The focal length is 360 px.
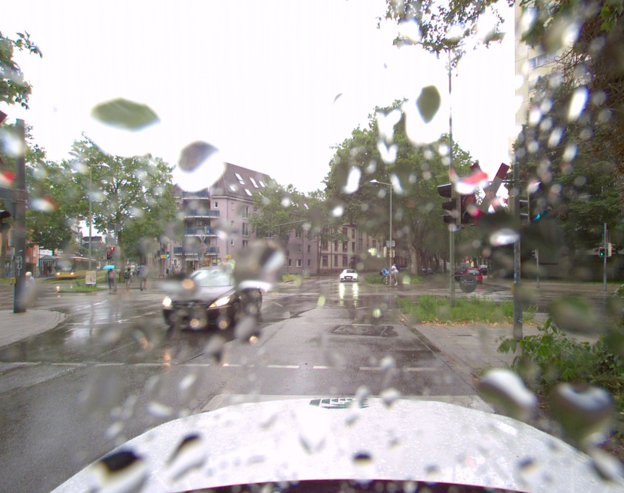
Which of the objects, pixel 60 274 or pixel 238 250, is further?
pixel 238 250

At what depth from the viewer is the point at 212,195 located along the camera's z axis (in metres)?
54.6

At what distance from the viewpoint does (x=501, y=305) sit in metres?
9.71

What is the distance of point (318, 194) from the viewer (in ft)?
213

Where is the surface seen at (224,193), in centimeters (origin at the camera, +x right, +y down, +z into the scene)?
(-1292, -773, 5477)

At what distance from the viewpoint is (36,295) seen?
15.6 metres

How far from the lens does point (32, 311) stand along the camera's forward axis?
43.5ft

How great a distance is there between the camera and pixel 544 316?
980cm

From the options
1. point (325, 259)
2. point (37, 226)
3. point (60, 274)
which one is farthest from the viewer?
point (325, 259)

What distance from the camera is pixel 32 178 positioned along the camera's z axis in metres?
8.60

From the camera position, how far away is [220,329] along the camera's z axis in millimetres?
8568

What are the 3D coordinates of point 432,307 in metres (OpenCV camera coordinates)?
(3.56, 1.78, 10.20)

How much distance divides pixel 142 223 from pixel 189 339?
2961 centimetres

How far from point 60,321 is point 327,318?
780 cm

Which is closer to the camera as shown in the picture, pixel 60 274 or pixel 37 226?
pixel 37 226

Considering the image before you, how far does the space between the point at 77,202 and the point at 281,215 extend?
25.4m

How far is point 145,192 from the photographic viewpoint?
38.6 m

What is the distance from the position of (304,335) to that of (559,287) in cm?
504

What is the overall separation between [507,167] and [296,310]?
292 inches

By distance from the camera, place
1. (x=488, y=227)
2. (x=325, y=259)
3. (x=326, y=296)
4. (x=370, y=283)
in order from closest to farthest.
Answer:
(x=488, y=227) < (x=326, y=296) < (x=370, y=283) < (x=325, y=259)

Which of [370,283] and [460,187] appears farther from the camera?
[370,283]

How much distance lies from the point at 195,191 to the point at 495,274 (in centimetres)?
4357

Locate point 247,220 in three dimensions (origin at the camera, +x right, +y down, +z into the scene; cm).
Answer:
(-1014, -397, 5806)
